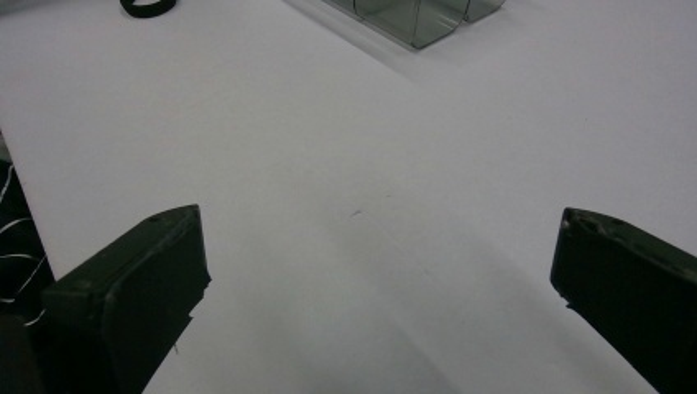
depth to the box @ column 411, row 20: 29 centimeters
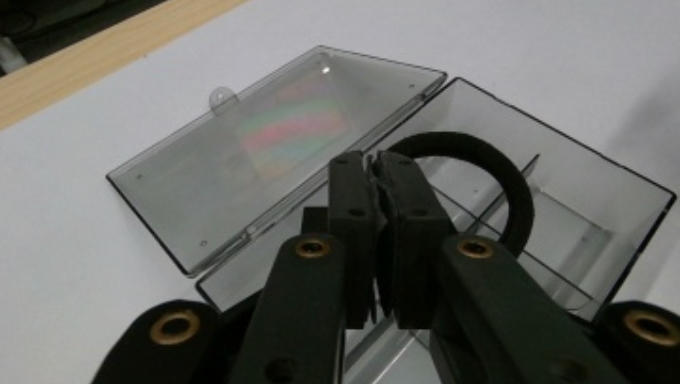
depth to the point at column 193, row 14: 40 centimeters
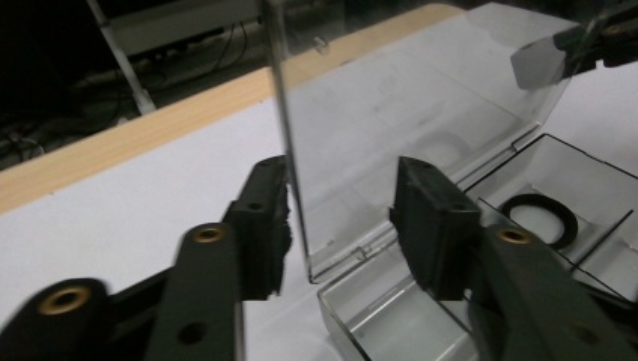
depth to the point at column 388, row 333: 17 centimeters
